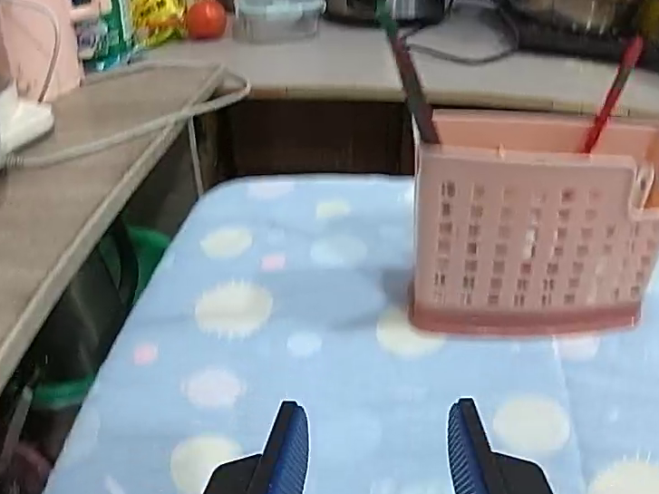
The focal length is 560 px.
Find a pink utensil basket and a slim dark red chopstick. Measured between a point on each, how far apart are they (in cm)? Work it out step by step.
Pink utensil basket: at (533, 235), depth ~ 35.3 cm
Slim dark red chopstick: at (598, 121), depth ~ 36.0 cm
Difference across the image ~ 9.8 cm
Depth difference = 36.0 - 35.3 = 0.7 cm
Distance = sqrt(difference across the image**2 + depth difference**2) = sqrt(9.8**2 + 0.7**2) = 9.8 cm
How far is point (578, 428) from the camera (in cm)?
33.2
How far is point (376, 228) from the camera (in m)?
0.510
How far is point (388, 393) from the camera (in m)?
0.359
